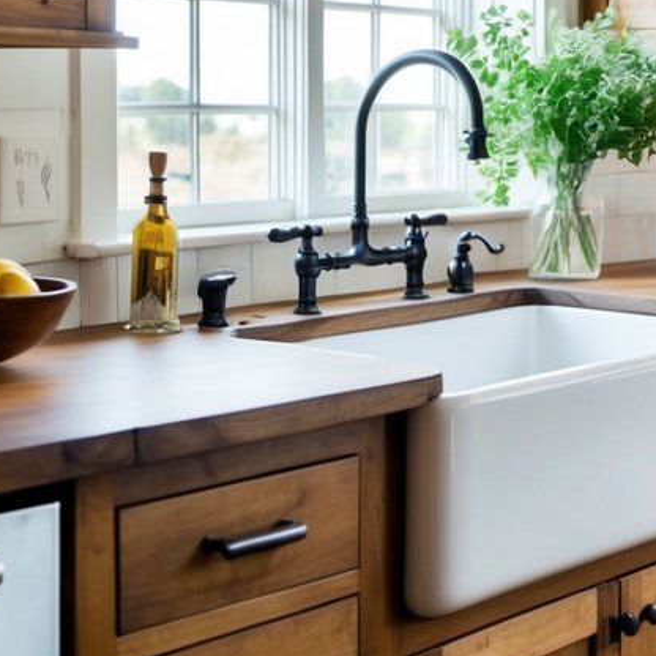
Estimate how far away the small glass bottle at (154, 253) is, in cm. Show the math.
Endpoints: (154, 150), (154, 333)
Physical size: about 25.0 cm
Size in the image = 333 - 150 = 183 px
Focal length: about 1740 px
Depth = focal length * physical size / size in the image = 1740 * 25.0 / 183 = 237.7 cm
